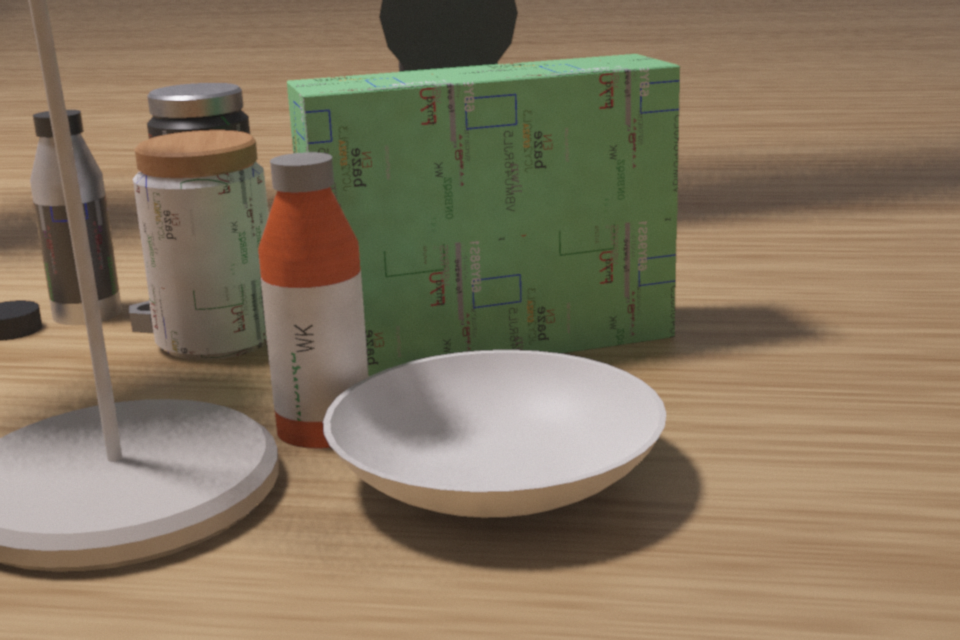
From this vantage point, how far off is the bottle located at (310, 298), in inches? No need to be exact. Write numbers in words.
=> Twenty-three inches
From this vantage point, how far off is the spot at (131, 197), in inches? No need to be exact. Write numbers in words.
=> Forty-five inches
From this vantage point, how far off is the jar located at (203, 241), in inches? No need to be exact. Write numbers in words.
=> Twenty-eight inches
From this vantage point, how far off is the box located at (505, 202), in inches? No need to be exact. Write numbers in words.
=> Twenty-seven inches
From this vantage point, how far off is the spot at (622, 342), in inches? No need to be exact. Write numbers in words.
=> Twenty-nine inches
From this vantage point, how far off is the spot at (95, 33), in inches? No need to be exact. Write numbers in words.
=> One hundred five inches
